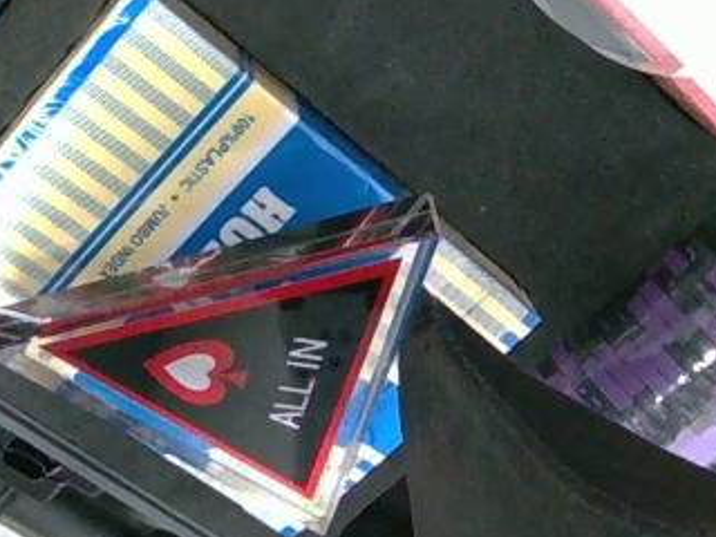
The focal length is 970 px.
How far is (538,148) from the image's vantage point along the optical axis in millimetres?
167

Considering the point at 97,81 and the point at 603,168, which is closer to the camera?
the point at 97,81

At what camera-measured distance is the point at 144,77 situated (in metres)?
0.142

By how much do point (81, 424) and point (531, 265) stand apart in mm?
87

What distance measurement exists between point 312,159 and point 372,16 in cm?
2.4

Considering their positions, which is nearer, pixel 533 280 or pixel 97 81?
pixel 97 81

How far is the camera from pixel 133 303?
15.3cm

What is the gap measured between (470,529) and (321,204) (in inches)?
2.70

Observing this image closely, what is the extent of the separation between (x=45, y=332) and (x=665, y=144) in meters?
0.108

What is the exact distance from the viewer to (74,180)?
148mm

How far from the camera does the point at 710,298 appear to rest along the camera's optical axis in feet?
0.579

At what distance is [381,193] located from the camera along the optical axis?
15.9cm

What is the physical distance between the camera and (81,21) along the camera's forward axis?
14.5 cm

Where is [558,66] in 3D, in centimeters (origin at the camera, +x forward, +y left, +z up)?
(16.1, -3.2, 3.3)

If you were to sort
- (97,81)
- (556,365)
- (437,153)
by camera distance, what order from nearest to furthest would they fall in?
(97,81), (437,153), (556,365)

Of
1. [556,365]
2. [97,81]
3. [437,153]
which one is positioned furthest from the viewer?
[556,365]

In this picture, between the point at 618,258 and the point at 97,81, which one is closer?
the point at 97,81

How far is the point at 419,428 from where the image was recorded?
0.129m

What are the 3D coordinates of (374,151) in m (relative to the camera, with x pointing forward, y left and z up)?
(0.162, -0.002, 0.020)

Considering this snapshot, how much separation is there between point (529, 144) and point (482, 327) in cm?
3.2

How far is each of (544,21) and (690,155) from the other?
0.119ft

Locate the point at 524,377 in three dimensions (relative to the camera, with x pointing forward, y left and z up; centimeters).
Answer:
(11.2, -1.8, -1.2)

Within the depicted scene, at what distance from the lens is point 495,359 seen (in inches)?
4.54
